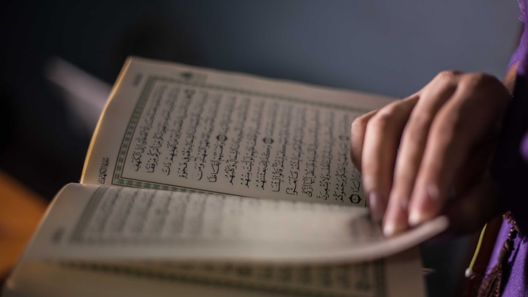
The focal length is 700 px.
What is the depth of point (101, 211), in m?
0.348
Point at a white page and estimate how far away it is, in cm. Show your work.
Location: (209, 229)
Endpoints: (44, 223), (442, 229)
Apparent size = √((442 - 44)² + (229 - 223)²) = 398 px
True size ≈ 19.0 cm
Depth = focal length · true size / apparent size = 700 · 19.0 / 398 = 33.4 cm
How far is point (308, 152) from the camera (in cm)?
42.6
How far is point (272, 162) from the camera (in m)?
0.412
